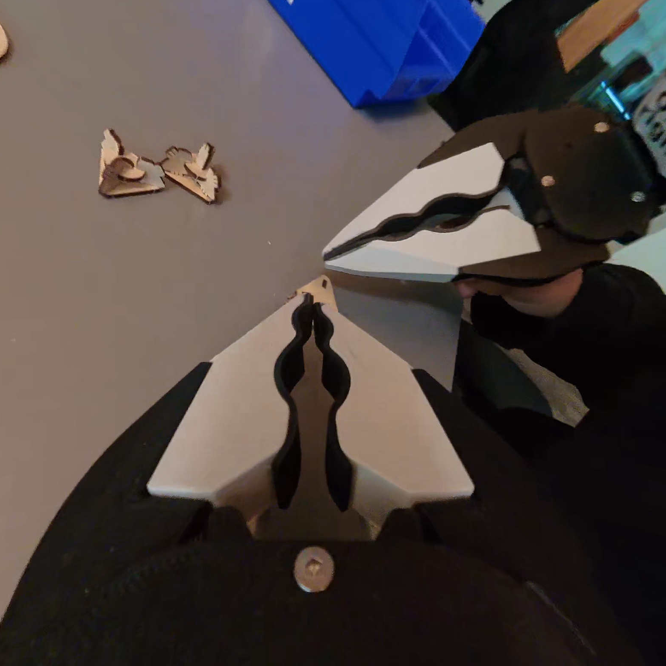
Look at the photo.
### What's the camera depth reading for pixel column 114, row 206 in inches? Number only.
6.3

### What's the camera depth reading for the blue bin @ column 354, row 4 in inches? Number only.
12.0

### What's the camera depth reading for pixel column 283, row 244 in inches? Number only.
8.6

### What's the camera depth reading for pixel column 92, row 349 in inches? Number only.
5.2

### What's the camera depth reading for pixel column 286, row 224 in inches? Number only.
8.9

